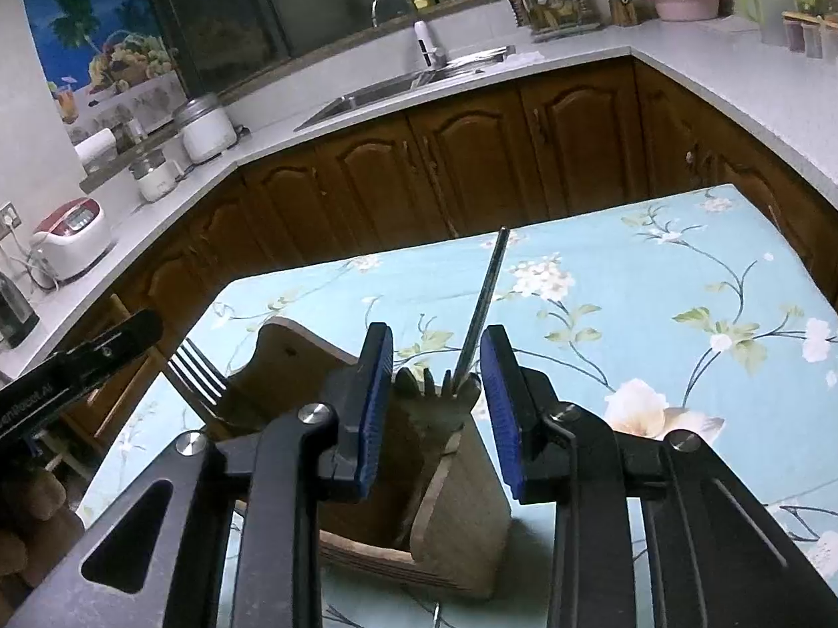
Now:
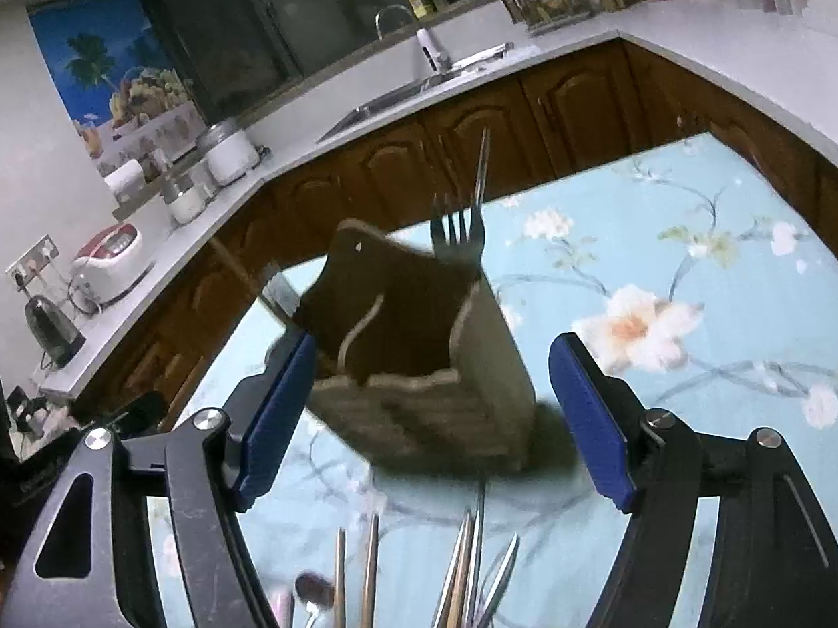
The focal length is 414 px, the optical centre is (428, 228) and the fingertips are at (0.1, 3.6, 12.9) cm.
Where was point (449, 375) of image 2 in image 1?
[405, 556]
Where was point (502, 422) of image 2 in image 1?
[471, 576]
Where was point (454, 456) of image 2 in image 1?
[406, 580]
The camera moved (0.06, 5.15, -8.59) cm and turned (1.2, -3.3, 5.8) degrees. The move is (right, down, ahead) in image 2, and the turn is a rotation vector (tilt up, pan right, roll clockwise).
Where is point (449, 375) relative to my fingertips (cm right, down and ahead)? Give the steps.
Match in image 1: (405, 556)
Lens distortion: too large to triangulate
Depth ≈ 20.6 cm
Right of the camera ≈ 1.1 cm
Down from the camera ≈ 7.6 cm
Offset = (right, down, depth) - fingertips = (1.1, 7.6, 20.6) - (0.1, 3.6, 12.9) = (1.0, 4.0, 7.7) cm
Would the fingertips close on that exact spot? no
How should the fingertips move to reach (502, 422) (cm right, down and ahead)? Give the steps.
Match in image 1: (471, 576)
Lens distortion: too large to triangulate
Depth ≈ 22.3 cm
Right of the camera ≈ 4.4 cm
Down from the camera ≈ 11.4 cm
Offset = (right, down, depth) - fingertips = (4.4, 11.4, 22.3) - (0.1, 3.6, 12.9) = (4.3, 7.8, 9.4) cm
Would the fingertips close on that exact spot? no
